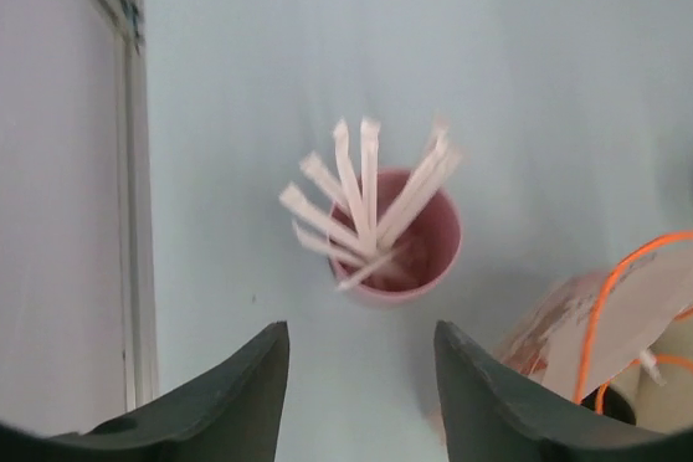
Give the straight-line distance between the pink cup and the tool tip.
around 12.5 inches

